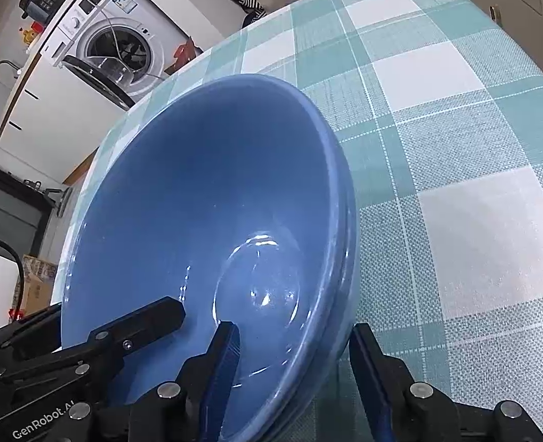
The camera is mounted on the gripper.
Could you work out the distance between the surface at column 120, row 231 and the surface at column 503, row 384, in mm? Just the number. 229
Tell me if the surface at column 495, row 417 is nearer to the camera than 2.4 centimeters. No
